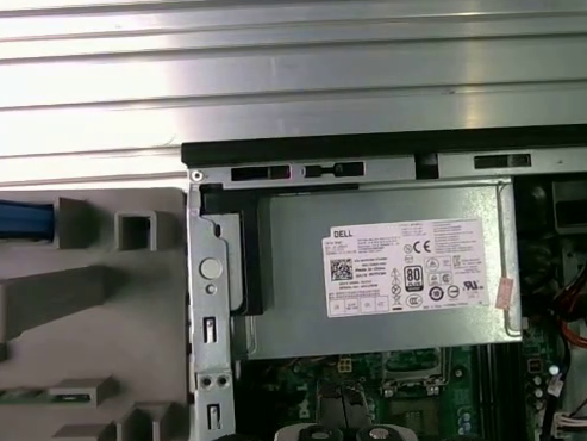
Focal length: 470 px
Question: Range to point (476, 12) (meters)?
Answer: Close to 0.378 m.

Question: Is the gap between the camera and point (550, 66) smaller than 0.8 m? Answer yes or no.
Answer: Yes.

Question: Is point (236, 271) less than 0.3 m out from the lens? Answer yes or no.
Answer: Yes.

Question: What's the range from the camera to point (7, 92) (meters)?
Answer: I'd estimate 0.386 m.

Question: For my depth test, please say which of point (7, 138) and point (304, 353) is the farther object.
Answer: My answer is point (7, 138).

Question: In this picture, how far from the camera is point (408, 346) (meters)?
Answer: 0.220 m or so.

